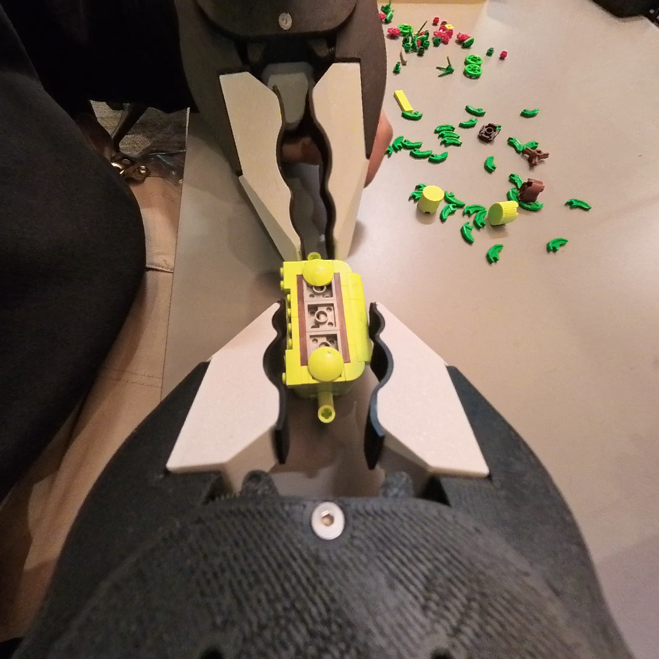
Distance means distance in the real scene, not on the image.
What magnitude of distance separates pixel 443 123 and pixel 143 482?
1.108 feet

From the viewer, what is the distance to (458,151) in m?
0.247

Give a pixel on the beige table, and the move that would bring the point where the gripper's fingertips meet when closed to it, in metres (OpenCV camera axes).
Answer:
(499, 356), offset (0.106, 0.031, 0.020)

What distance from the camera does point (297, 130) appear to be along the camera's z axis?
0.168m

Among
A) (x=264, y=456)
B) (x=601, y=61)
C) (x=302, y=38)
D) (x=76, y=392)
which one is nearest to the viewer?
(x=264, y=456)

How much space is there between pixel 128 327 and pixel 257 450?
0.179 metres

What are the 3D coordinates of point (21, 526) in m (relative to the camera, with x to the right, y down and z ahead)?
(-0.181, 0.116, 0.162)

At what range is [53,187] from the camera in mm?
155

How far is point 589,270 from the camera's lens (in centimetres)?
20.3

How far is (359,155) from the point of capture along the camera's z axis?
0.464 feet

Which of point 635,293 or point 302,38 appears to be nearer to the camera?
point 302,38

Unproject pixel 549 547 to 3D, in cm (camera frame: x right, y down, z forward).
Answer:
(4.0, 3.9, 5.0)

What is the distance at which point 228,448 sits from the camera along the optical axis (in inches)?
2.59

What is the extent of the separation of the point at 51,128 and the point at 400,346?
0.241 m

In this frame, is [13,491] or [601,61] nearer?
[13,491]

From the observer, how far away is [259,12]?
118 mm

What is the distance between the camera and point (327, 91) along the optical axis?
0.132m

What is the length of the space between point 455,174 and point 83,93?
13.57 inches
